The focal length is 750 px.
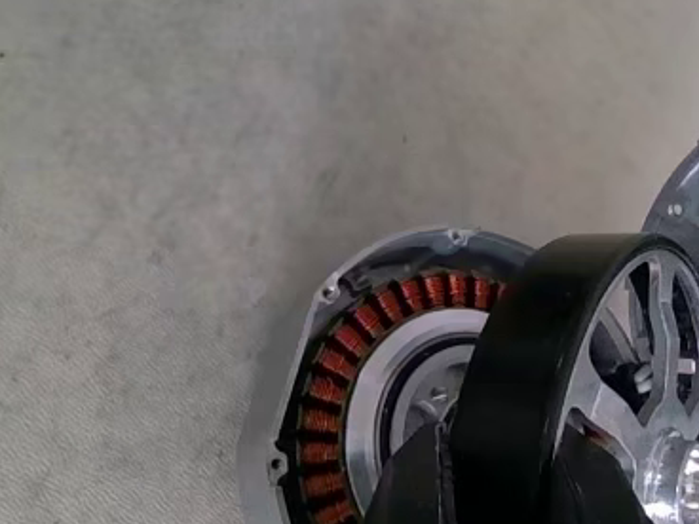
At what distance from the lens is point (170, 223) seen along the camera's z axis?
163 millimetres

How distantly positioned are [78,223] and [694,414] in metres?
0.12

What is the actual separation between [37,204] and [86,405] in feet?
0.13

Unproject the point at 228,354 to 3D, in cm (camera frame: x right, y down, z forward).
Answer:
(-2.5, 2.0, 16.0)

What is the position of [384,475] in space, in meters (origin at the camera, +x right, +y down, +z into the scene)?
(0.004, 0.024, 0.081)

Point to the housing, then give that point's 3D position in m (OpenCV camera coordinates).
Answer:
(363,422), at (0.003, 0.029, 0.133)

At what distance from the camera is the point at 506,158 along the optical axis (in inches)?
8.27

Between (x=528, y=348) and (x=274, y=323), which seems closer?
(x=528, y=348)

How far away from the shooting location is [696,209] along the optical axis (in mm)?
145

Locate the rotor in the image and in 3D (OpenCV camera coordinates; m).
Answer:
[589, 393], at (0.032, 0.018, 0.098)

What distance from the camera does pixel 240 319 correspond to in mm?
163

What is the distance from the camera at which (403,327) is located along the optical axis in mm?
134

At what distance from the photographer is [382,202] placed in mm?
187

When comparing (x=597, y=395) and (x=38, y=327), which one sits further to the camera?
(x=38, y=327)

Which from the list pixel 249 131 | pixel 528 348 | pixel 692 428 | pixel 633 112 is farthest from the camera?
pixel 633 112

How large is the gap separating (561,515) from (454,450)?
0.056 feet

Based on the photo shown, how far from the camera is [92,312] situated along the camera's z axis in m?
0.15

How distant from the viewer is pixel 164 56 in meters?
0.18
